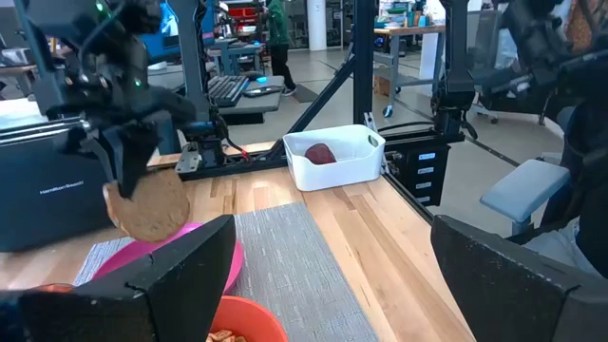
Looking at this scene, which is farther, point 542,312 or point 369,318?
point 369,318

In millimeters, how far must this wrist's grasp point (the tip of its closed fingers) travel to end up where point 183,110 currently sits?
290

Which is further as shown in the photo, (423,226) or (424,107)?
(424,107)

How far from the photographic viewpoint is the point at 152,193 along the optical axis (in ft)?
1.219

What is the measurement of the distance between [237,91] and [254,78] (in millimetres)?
301

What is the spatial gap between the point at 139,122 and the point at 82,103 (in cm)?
5.5

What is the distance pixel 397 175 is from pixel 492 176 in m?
1.754

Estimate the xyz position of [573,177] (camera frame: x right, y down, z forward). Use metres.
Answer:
(0.620, 0.007, 0.709)

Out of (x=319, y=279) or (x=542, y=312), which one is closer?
(x=542, y=312)

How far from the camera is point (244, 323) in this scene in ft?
0.972

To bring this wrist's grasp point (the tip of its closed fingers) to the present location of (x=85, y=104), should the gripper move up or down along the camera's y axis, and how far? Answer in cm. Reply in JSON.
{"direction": "up", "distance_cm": 9.1}

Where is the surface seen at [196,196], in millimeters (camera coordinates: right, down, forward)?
(-227, 45, 629)

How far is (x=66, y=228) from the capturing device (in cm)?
50.3

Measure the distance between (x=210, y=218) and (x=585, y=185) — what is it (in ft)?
2.687

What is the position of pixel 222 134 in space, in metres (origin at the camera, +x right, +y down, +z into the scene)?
(-0.188, -0.089, 0.687)

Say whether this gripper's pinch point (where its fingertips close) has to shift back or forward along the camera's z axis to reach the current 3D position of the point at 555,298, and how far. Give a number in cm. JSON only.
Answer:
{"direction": "back", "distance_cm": 5.0}

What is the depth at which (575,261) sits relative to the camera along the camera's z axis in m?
0.624

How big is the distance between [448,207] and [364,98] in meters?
1.405

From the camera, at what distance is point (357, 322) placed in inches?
13.59

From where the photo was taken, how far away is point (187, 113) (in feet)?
1.140

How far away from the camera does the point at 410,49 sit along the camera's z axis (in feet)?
16.206

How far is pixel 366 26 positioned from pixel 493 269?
683 mm

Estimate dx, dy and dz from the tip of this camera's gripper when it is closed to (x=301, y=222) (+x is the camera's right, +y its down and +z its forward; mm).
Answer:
(-19, 64, 418)

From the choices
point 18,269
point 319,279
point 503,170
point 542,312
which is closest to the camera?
point 542,312

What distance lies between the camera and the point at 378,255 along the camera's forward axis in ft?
1.449

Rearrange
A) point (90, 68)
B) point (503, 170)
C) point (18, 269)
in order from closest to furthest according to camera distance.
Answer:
1. point (90, 68)
2. point (18, 269)
3. point (503, 170)

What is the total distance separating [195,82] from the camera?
0.634 metres
